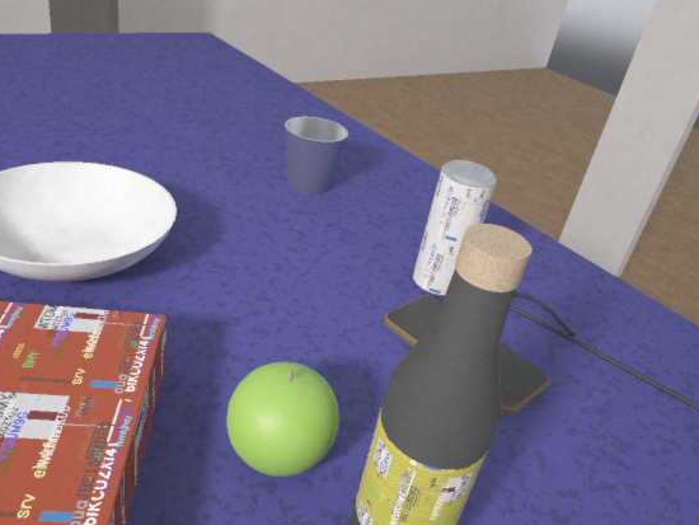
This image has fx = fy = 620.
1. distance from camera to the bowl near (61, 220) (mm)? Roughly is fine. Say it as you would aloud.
six hundred thirty-seven millimetres
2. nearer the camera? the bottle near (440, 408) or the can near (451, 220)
the bottle
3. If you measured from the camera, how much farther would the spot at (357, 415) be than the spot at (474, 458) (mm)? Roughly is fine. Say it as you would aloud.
one hundred seventy-five millimetres
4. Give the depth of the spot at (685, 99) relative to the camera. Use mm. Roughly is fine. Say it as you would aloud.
two thousand ninety-five millimetres
